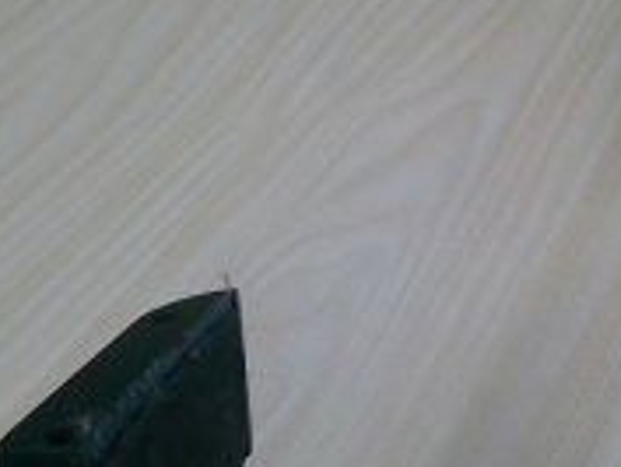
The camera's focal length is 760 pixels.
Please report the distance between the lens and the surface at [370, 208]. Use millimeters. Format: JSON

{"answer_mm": 255}

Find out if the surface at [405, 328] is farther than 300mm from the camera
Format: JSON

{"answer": false}

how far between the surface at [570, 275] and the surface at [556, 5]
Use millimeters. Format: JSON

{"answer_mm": 131}

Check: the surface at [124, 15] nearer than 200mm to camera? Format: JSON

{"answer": false}

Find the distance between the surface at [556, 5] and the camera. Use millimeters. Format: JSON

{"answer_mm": 306}

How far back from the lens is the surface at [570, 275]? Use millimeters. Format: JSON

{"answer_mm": 233}

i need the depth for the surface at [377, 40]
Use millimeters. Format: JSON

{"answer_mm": 301}

